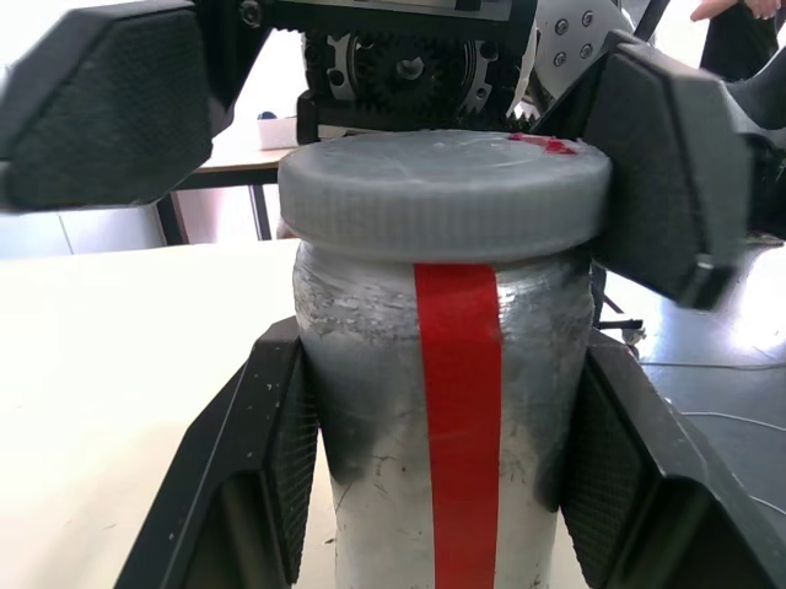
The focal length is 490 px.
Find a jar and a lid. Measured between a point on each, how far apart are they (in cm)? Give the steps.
Jar: at (448, 406), depth: about 6.4 cm
Lid: at (445, 189), depth: about 5.6 cm
Difference in the image plane: about 2.7 cm
Depth difference = 6.4 - 5.6 = 0.8 cm
Total distance = sqrt(difference in the image plane^2 + depth difference^2) = sqrt(2.7^2 + 0.8^2) = 2.8 cm
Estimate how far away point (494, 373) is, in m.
0.062
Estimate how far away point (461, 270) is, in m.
0.059
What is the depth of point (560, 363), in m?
0.066
